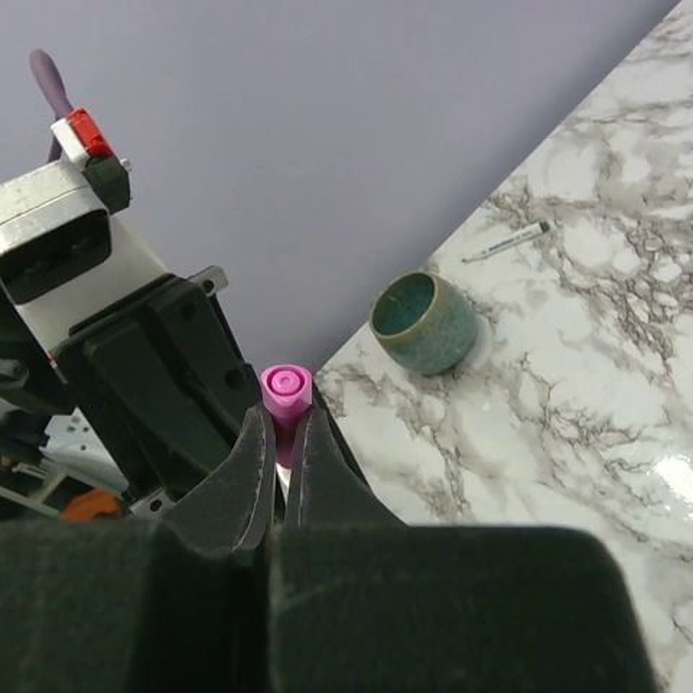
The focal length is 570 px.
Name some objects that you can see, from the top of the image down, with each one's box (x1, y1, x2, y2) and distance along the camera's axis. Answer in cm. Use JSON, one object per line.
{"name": "white marker", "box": [462, 221, 552, 263], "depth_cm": 66.1}
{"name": "green ceramic cup", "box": [370, 271, 478, 375], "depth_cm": 58.5}

